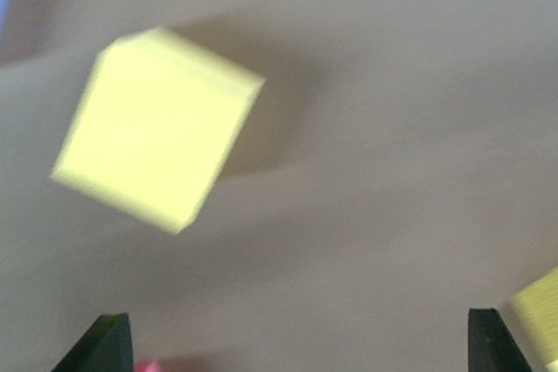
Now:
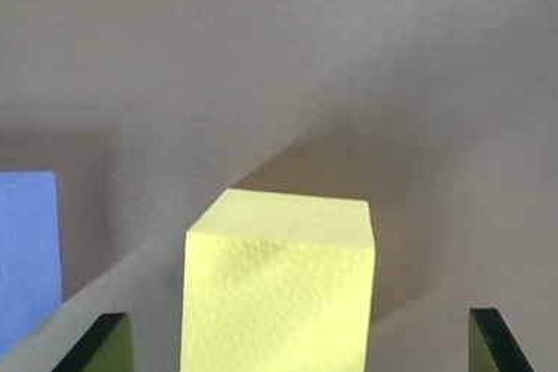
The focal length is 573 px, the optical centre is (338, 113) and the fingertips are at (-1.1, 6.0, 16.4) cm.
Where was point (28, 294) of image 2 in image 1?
out of view
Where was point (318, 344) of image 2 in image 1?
[178, 159]
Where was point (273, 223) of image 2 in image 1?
[178, 66]
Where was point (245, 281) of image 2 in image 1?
[139, 98]
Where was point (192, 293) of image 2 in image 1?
[94, 93]
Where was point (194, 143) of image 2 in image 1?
out of view
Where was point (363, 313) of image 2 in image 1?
[220, 147]
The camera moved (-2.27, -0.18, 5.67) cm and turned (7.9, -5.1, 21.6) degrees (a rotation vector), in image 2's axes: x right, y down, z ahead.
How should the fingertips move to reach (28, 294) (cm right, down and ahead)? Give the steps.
In image 1: out of view, so can't triangulate
Depth by eye ≈ 22.4 cm
Right of the camera = (x − centre x) × depth / focal length = (28 − 338) × 22.4 / 573 = -12.1 cm
Down from the camera = (y − centre y) × depth / focal length = (294 − 113) × 22.4 / 573 = 7.1 cm
From the fingertips = (right, down, depth) − fingertips = (-12.1, 7.1, 22.4) − (-1.1, 6.0, 16.4) = (-11.0, 1.1, 6.0) cm
Would closing now pinch that exact spot? no
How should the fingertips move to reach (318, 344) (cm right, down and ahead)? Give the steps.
In image 1: (178, 159)
Lens distortion: small
Without the rotation = (178, 159) rotated by (-7.9, 5.1, -21.6) degrees = (270, 284)
Shift in y = 284 − 344 = -60 px
Pixels from centre = 284 − 113 = 171 px
Depth = (focal length × move down − pixels from centre × move ahead) / shift = (573 × (-0.18) − 171 × 5.67) / (-60) = (-103.14 − 969.57) / (-60) = -1072.71 / (-60) = 17.9 cm
Right of the camera = (x − centre x) × depth / focal length = (318 − 338) × 17.9 / 573 = -0.6 cm
Down from the camera = (y − centre y) × depth / focal length = (344 − 113) × 17.9 / 573 = 7.2 cm
From the fingertips = (right, down, depth) − fingertips = (-0.6, 7.2, 17.9) − (-1.1, 6.0, 16.4) = (0.5, 1.2, 1.5) cm
Would closing now pinch that exact spot? maybe
